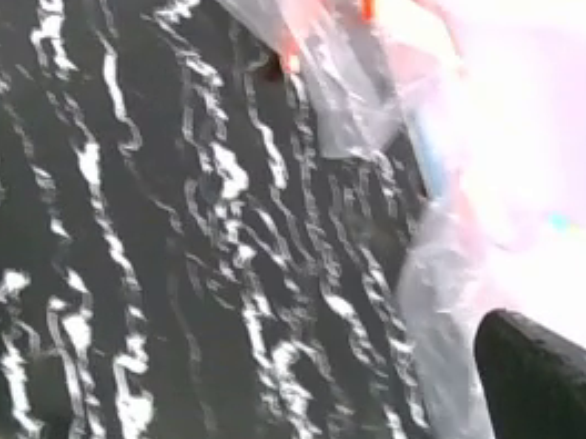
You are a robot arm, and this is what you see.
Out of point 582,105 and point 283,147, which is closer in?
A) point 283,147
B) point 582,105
A)
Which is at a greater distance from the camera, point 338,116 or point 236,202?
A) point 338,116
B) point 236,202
A)
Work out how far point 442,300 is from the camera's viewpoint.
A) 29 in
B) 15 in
A)
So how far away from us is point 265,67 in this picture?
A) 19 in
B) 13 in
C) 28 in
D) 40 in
C)
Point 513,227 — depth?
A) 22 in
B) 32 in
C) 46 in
B)
